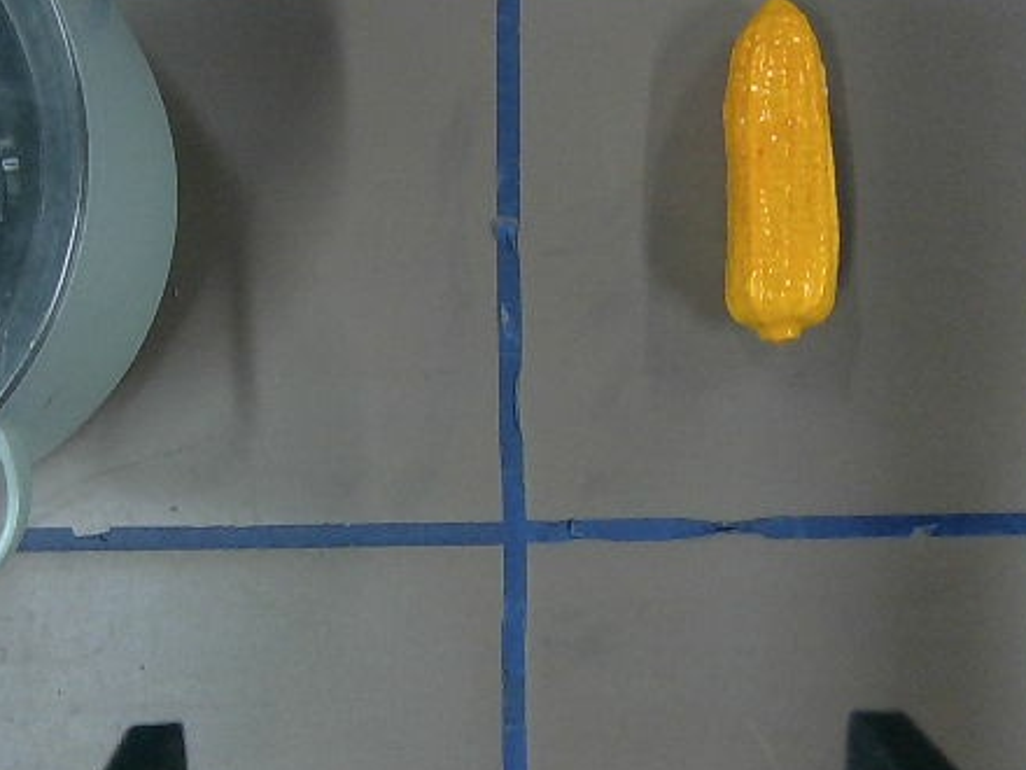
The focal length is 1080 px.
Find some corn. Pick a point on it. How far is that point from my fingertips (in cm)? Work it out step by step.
Where the fingertips would meet: at (511, 750), depth ≈ 16.0 cm
Corn: at (779, 143), depth ≈ 42.7 cm
Forward = object depth − fingertip depth = 42.7 − 16.0 = 26.7 cm
Right of the fingertips ≈ 12.5 cm
Down from the fingertips ≈ -14.0 cm
Total distance = √(forward² + right² + down²) = √(26.7² + 12.5² + (-14.0)²) = 32.6 cm
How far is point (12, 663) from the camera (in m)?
0.465
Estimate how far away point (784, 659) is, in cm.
46.7
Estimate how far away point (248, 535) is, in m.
0.463
